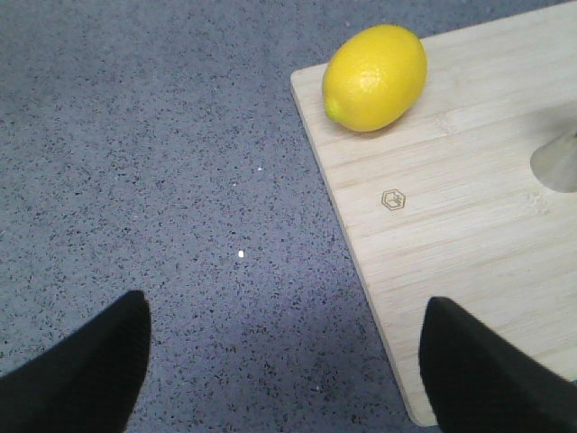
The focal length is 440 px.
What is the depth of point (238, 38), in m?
0.424
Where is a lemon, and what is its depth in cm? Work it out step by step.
Position in the image: (375, 76)
Edges: (332, 119), (416, 36)
Span in pixels = √((416 - 332)² + (119 - 36)²) = 118 px
Actual span ≈ 8.1 cm
Depth = focal length · actual span / span in pixels = 440 · 8.1 / 118 = 30.2 cm
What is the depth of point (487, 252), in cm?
29.8
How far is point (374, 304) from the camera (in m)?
0.285
